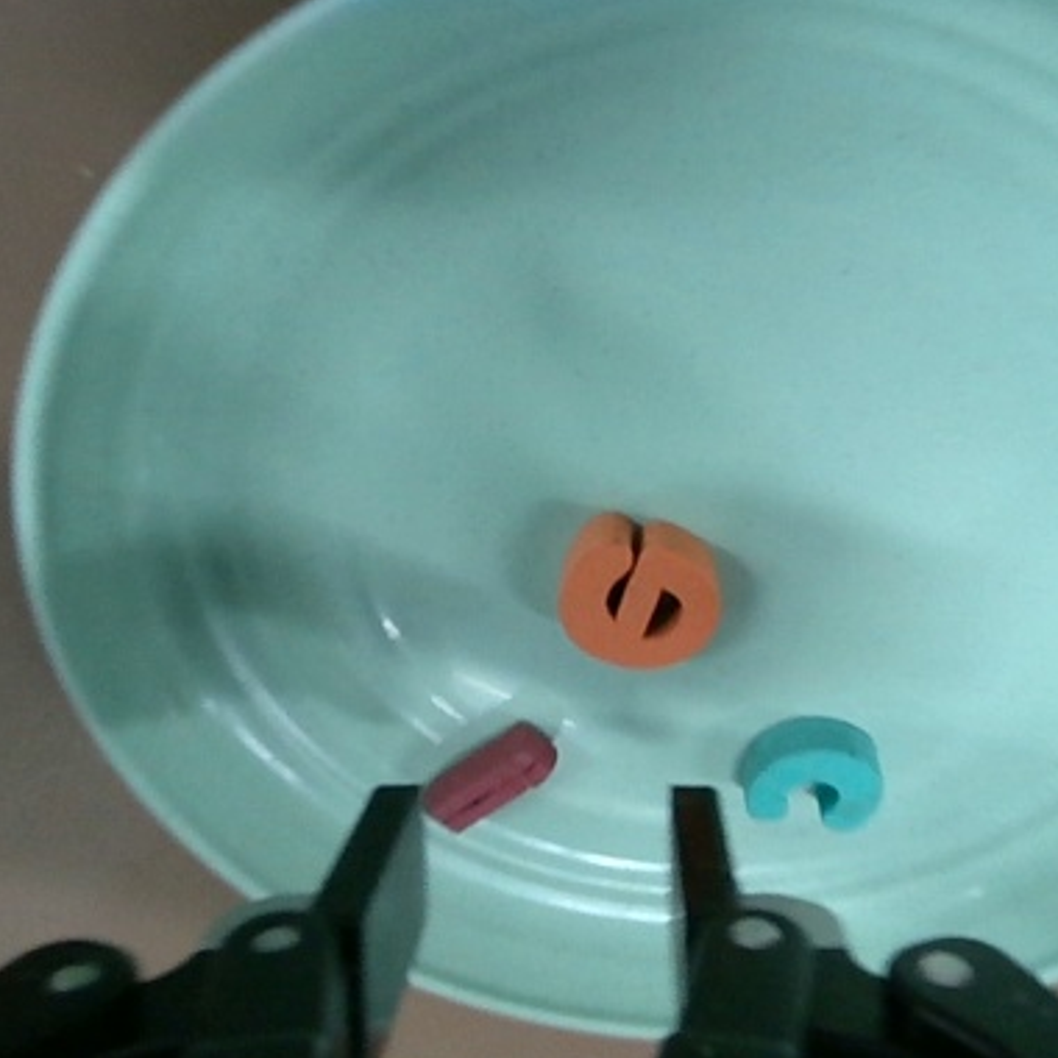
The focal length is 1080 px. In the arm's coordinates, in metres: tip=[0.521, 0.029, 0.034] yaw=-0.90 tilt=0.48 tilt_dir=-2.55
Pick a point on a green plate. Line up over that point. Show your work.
Green plate: at (870, 232)
Spot straight below the gripper: (556, 706)
Gap right in the picture ≈ 0.046 m
Gap up in the picture ≈ 0.086 m
Picture right, in the arm's axes = (cos(yaw), sin(yaw)) = (cos(-0.90), sin(-0.90)) = (0.622, -0.783)
Picture up, in the arm's axes = (-sin(yaw), cos(yaw)) = (0.783, 0.622)
Move = gap right × picture right + gap up × picture up = 0.046 × (0.622, -0.783) + 0.086 × (0.783, 0.622) = (0.096, 0.017) m
Target = tip + move = (0.521, 0.029) + (0.096, 0.017) = (0.617, 0.046) m
Distance to move = √(0.096² + 0.017²) = 0.097 m
Already lined up (within 0.02 m)? 0.097 ≥ 0.02, so no
